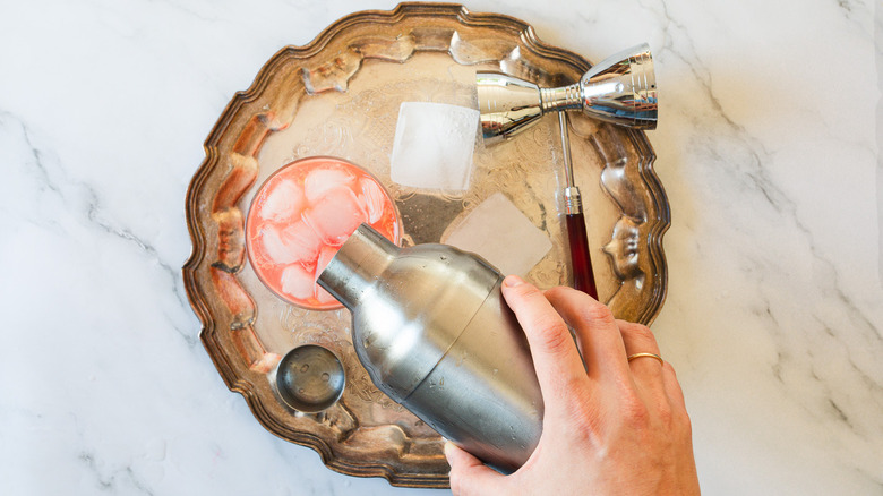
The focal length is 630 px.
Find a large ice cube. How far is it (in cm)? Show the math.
Pixel: (502, 236)
Edge pixels: (463, 220), (545, 254)
Span in the image = sqrt((545 - 463)^2 + (254 - 220)^2) = 89 px
Actual span: about 5.9 cm
Depth = focal length * actual span / span in the image = 630 * 5.9 / 89 = 41.8 cm
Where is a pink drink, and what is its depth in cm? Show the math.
Pixel: (311, 224)
Edge pixels: (260, 280), (361, 169)
Span in the image = sqrt((361 - 260)^2 + (280 - 169)^2) = 150 px
Actual span: about 9.5 cm
Depth = focal length * actual span / span in the image = 630 * 9.5 / 150 = 39.9 cm
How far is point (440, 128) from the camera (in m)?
0.424
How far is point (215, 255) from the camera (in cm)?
40.7
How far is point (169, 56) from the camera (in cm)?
44.1
